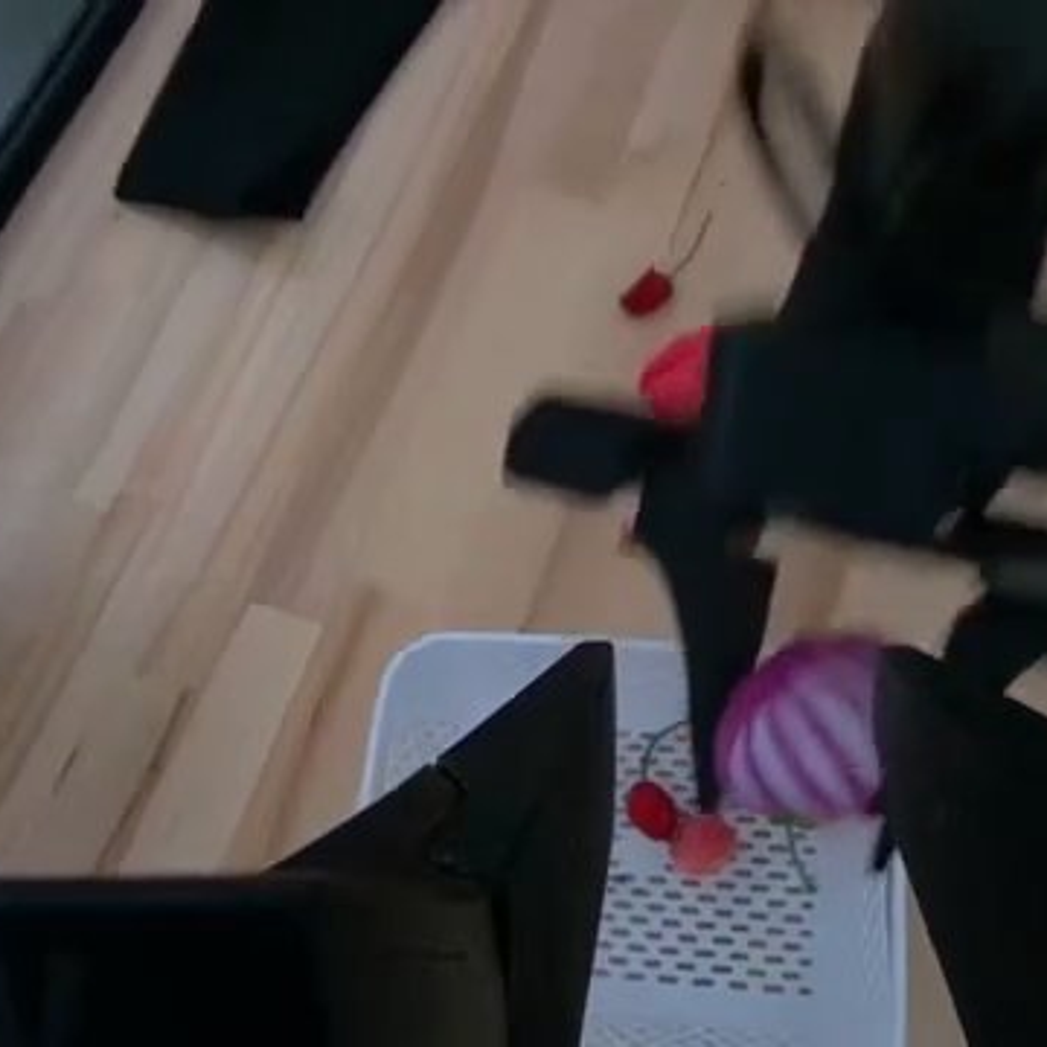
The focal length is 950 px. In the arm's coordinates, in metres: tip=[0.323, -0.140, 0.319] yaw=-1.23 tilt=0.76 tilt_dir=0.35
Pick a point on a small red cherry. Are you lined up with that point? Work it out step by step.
Small red cherry: at (650, 804)
Going straight down, the gripper lands at: (696, 873)
Gap right in the image ≈ -0.020 m
Gap up in the image ≈ 0.028 m
Image right, in the arm's axes = (cos(yaw), sin(yaw)) = (cos(-1.23), sin(-1.23)) = (0.334, -0.942)
Image up, in the arm's axes = (-sin(yaw), cos(yaw)) = (0.942, 0.334)
Move = gap right × image right + gap up × image up = -0.020 × (0.334, -0.942) + 0.028 × (0.942, 0.334) = (0.020, 0.028) m
New position = tip + move = (0.323, -0.140) + (0.020, 0.028) = (0.343, -0.112) m
Distance to move = √(0.020² + 0.028²) = 0.034 m
Lined up (within 0.02 m)? 0.034 ≥ 0.02, so no
